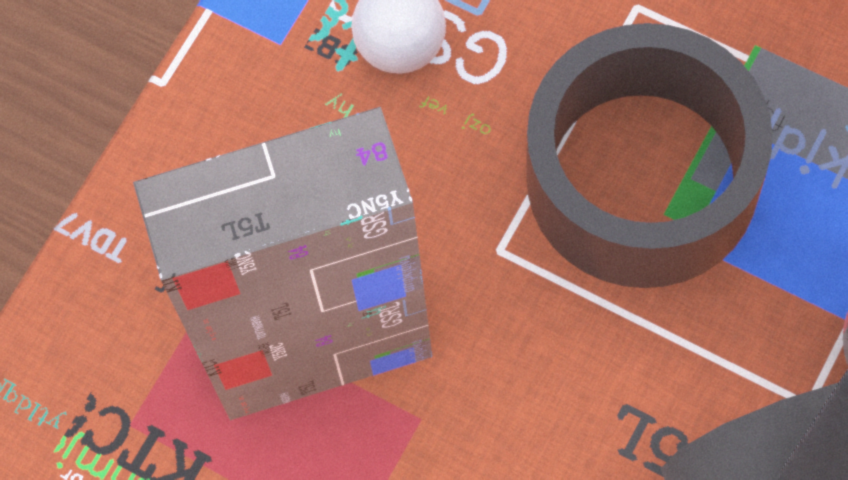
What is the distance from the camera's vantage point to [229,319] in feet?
2.361

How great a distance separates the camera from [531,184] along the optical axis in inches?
32.76

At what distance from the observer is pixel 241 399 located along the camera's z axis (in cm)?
80.8

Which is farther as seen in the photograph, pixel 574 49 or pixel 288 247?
pixel 574 49

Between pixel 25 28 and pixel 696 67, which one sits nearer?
pixel 696 67

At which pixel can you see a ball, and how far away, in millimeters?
(398, 33), 847 millimeters

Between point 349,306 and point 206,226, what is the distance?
92 millimetres

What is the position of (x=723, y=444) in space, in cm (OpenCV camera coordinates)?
(9.9, 6.8, 67.5)

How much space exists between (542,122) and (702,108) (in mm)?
82

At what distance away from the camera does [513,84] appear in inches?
34.50

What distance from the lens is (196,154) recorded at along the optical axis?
2.858ft

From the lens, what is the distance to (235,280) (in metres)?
0.687

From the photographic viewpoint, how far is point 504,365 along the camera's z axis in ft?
2.734

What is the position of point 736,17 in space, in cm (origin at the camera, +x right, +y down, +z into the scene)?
(13.5, -9.6, 88.3)

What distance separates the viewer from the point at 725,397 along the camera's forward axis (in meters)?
0.825

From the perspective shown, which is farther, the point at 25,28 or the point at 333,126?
the point at 25,28

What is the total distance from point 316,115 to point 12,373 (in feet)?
0.549

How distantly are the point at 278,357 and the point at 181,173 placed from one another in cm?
12.0
